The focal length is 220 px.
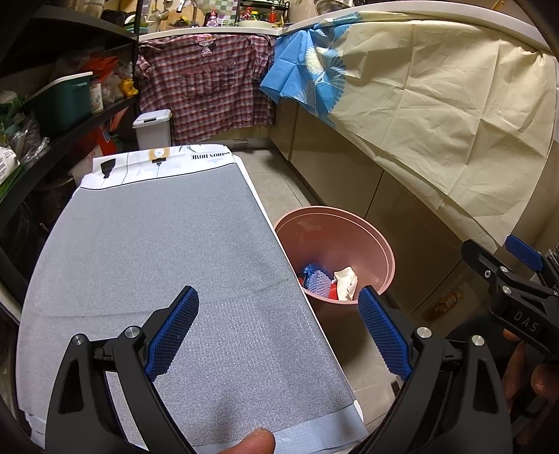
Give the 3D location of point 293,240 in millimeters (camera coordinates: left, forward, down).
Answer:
(-31, 492, 29)

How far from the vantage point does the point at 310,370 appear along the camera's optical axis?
183 mm

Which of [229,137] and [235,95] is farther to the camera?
[229,137]

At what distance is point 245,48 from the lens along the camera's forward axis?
0.891 metres

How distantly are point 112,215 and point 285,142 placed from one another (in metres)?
0.947

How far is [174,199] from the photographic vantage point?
1.288 feet

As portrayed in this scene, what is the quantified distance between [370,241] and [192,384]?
0.432 m

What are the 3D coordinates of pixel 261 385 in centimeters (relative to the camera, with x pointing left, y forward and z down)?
(1.8, 17.7, 16.0)

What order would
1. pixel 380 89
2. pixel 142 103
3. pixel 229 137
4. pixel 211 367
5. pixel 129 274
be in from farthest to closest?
1. pixel 229 137
2. pixel 142 103
3. pixel 380 89
4. pixel 129 274
5. pixel 211 367

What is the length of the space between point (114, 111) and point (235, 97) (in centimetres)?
70.1

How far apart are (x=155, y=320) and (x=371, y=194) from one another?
1.941 feet

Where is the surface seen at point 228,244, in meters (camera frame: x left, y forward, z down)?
(0.075, 0.317, 0.027)

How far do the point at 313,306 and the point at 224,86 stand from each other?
1204mm

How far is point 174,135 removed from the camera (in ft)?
3.520

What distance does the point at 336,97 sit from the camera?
51.9 centimetres

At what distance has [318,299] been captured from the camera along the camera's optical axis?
304mm

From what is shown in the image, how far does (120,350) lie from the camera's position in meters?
0.051

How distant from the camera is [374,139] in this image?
43.4 centimetres

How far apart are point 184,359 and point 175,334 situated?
155 millimetres

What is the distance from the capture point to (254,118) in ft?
3.962

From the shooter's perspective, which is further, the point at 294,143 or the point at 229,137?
the point at 229,137

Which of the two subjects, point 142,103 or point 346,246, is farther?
point 142,103

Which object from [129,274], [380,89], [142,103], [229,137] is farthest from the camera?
[229,137]
